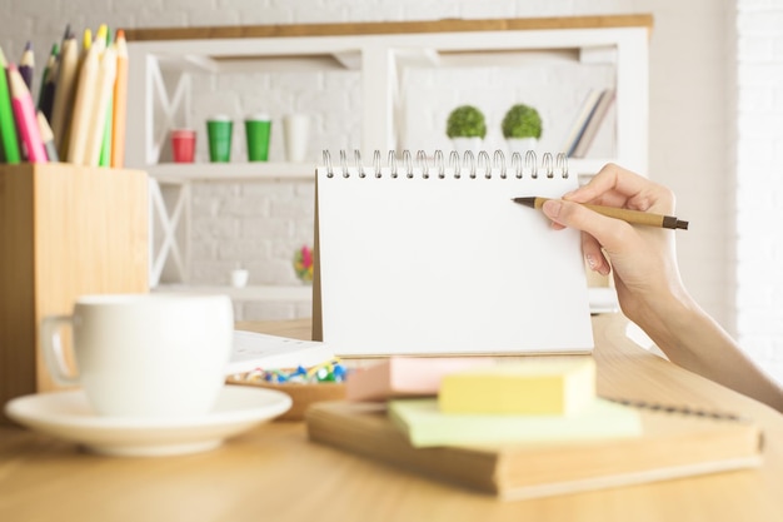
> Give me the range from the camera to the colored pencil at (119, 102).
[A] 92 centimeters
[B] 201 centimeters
A
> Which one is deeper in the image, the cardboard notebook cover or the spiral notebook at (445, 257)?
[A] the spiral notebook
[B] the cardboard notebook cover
A
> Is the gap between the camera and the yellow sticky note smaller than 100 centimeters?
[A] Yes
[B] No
A
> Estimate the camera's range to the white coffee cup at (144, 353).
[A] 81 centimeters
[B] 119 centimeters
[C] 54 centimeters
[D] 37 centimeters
A
